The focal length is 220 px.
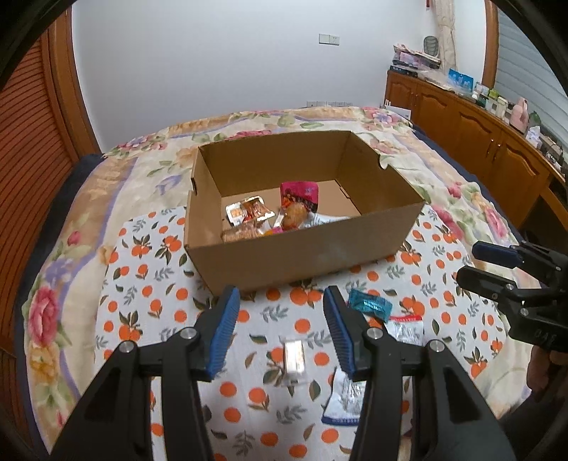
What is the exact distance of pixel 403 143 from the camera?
71.8cm

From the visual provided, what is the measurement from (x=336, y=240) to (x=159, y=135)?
85.4cm

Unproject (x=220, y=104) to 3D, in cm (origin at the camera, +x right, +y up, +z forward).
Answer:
(-46.5, 99.4, 139.7)

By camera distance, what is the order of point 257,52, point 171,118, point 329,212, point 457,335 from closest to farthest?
point 457,335 < point 329,212 < point 257,52 < point 171,118

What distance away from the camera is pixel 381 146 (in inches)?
26.80

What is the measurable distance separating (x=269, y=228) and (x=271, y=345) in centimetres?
18.0

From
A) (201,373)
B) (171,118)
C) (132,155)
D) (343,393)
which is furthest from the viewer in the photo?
(171,118)

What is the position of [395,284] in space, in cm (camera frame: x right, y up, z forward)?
(17.8, -7.8, 30.5)

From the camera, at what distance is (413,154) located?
0.65 m

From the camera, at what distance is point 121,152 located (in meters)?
0.65

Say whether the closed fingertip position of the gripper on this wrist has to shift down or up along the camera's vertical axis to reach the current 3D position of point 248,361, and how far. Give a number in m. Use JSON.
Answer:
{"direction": "down", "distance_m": 0.122}

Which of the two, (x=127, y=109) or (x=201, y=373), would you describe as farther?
(x=127, y=109)

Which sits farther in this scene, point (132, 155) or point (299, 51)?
point (299, 51)

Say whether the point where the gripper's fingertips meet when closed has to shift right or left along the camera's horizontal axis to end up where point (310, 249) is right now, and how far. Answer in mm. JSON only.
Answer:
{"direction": "right", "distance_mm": 33}

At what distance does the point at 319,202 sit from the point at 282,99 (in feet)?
4.80

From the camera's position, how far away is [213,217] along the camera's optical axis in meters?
0.34

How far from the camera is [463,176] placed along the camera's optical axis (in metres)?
0.59

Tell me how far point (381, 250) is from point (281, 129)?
63.4cm

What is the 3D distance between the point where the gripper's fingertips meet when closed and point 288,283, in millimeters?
186

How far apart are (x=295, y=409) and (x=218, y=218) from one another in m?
0.31

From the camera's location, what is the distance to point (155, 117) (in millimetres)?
1300

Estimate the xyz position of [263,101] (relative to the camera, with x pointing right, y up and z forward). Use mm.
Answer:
(-148, 1042, 1468)

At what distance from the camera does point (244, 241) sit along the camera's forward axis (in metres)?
0.21

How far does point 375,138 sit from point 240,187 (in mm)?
604

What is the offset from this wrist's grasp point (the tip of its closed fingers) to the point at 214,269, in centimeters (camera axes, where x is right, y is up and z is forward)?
(-7.6, -0.4, 10.6)

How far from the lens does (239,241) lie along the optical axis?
207mm
